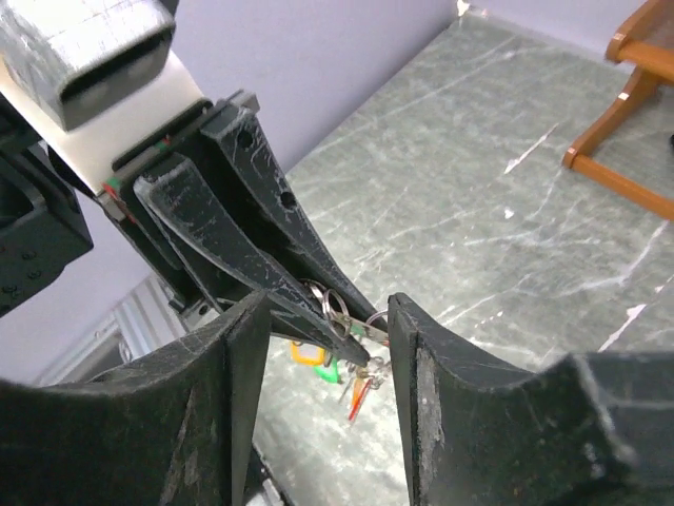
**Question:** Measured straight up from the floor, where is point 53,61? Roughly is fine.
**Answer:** 45 cm

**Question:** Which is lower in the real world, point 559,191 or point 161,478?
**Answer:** point 559,191

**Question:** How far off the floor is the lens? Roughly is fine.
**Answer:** 50 cm

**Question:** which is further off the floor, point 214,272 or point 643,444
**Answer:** point 643,444

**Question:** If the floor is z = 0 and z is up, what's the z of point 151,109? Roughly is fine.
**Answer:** 41 cm

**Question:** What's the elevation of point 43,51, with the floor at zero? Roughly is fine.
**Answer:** 46 cm

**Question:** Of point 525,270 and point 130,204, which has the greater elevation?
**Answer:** point 130,204

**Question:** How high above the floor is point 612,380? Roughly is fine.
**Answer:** 46 cm

